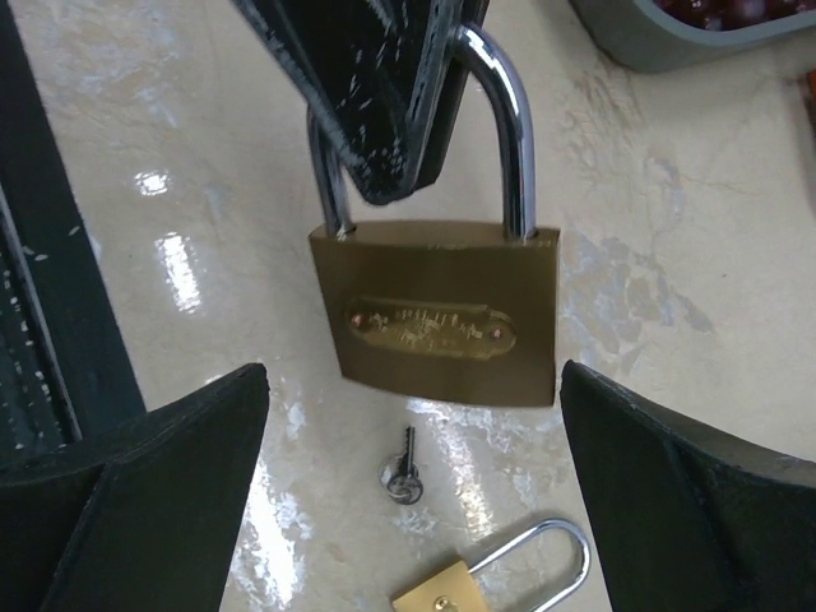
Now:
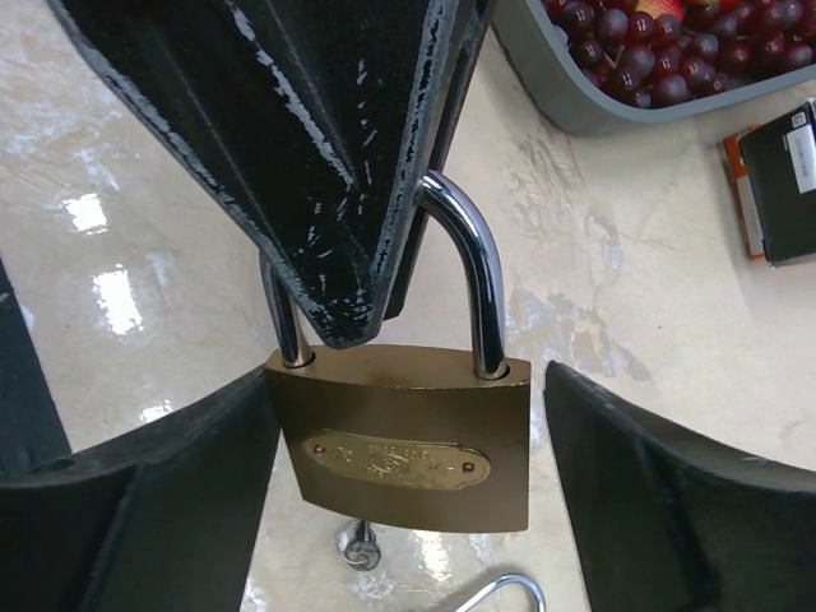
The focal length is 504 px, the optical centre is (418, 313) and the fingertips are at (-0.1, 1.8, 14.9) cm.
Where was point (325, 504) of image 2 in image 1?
[362, 379]
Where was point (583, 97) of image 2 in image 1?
[644, 19]
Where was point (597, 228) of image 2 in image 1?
[657, 170]
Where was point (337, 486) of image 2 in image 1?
[372, 359]
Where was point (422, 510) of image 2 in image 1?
[450, 383]
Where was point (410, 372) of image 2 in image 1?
[443, 239]
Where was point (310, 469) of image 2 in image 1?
[349, 342]
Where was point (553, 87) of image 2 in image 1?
[613, 14]
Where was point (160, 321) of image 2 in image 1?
[214, 254]
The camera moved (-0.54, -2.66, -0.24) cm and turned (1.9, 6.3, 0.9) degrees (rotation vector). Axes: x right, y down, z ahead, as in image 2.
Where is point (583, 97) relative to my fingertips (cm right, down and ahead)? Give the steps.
Same point in image 1: (644, 19)
Lens distortion: small
Without the rotation = (644, 19) rotated by (-1.9, -6.3, -0.9) degrees = (573, 49)
Shift in y = 49 - 97 = -48 px
Pixels from centre = 49 - 313 = -264 px
Depth = (focal length * move down - pixels from centre * move ahead) / shift = (504 * (-2.66) - (-264) * (-0.24)) / (-48) = (-1340.64 - 63.36) / (-48) = -1404 / (-48) = 29.2 cm
Right of the camera: about 9.7 cm
Down from the camera: about -12.7 cm
Offset = (right, down, depth) - fingertips = (9.7, -12.7, 29.2) - (-0.1, 1.8, 14.9) = (9.8, -14.5, 14.3) cm
Would the fingertips close on that exact spot? no
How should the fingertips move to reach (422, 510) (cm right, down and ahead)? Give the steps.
Same point in image 1: (450, 383)
Lens distortion: small
Without the rotation = (450, 383) rotated by (-1.9, -6.3, -0.9) degrees = (396, 400)
Shift in y = 400 - 510 = -110 px
Pixels from centre = 400 - 313 = 87 px
Depth = (focal length * move down - pixels from centre * move ahead) / shift = (504 * (-2.66) - 87 * (-0.24)) / (-110) = (-1340.64 - (-20.88)) / (-110) = -1319.76 / (-110) = 12.0 cm
Right of the camera = (x - centre x) * depth / focal length = (422 - 418) * 12.0 / 504 = 0.1 cm
Down from the camera = (y - centre y) * depth / focal length = (510 - 313) * 12.0 / 504 = 4.7 cm
Offset = (right, down, depth) - fingertips = (0.1, 4.7, 12.0) - (-0.1, 1.8, 14.9) = (0.2, 2.9, -2.9) cm
Would the fingertips close on that exact spot? maybe
